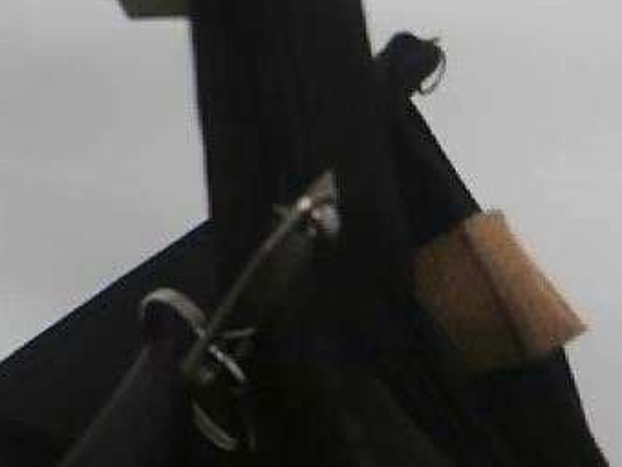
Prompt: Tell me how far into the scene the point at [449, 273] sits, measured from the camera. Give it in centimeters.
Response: It's 16.0 cm away.

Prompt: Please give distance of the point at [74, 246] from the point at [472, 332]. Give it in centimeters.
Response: Roughly 18.7 cm in a straight line.

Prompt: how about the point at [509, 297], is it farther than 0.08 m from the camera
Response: Yes

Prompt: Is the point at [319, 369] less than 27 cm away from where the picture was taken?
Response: Yes

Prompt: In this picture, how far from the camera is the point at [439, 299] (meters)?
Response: Approximately 0.161 m.

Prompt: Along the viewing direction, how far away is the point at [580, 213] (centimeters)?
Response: 36.3 cm from the camera.

